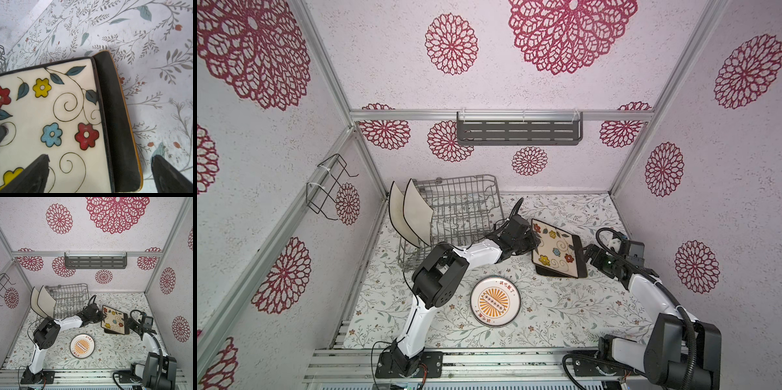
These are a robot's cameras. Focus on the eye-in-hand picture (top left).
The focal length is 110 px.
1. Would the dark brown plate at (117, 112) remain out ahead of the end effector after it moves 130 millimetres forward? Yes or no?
no
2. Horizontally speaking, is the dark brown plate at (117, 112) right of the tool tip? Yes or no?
yes
